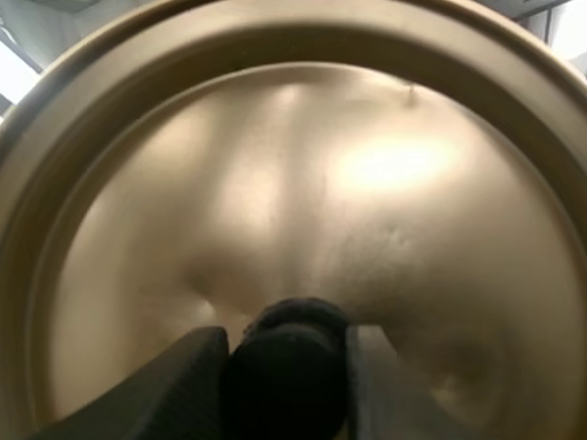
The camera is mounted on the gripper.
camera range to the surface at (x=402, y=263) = 14.5 centimetres.
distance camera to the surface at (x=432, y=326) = 14.4 centimetres.
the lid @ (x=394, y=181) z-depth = 14.7 centimetres.
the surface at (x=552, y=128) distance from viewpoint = 13.8 centimetres.
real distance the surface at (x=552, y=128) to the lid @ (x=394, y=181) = 3.8 centimetres.
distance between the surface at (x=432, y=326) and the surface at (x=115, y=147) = 8.7 centimetres.
